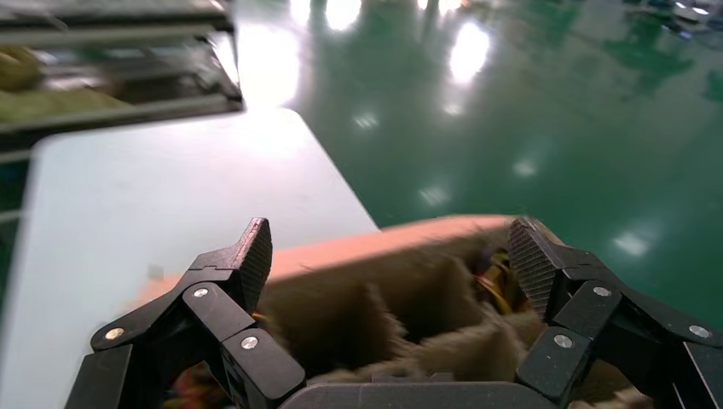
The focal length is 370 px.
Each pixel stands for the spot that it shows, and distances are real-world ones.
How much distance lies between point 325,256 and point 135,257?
1.497 feet

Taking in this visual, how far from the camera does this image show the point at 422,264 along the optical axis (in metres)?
0.362

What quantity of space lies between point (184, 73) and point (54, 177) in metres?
1.102

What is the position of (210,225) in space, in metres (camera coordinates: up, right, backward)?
(-0.032, -0.291, -0.700)

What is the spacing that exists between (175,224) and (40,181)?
0.315m

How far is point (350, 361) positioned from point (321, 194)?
46.0 centimetres

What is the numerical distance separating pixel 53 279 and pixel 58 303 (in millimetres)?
53

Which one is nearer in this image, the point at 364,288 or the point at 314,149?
the point at 364,288

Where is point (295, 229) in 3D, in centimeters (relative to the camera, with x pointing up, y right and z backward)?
(-4.1, -13.3, -71.9)

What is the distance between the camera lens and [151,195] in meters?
0.740

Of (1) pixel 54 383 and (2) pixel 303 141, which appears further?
(2) pixel 303 141

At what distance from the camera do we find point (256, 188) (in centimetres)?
79.1

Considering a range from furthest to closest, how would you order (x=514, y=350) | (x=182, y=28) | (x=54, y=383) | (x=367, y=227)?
(x=182, y=28) > (x=367, y=227) > (x=54, y=383) > (x=514, y=350)

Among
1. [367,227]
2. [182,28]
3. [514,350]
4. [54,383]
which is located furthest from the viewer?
[182,28]

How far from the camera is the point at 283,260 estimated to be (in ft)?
1.133

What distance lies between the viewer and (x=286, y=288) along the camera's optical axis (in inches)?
12.27

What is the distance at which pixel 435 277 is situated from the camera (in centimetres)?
37.8

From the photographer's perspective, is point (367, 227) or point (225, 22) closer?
point (367, 227)

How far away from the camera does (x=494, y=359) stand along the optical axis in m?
0.327

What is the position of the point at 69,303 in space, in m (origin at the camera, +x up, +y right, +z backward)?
(-0.145, -0.449, -0.560)

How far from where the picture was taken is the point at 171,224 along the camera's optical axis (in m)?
0.691

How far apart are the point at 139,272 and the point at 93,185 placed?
0.270m

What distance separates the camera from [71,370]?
49.6cm
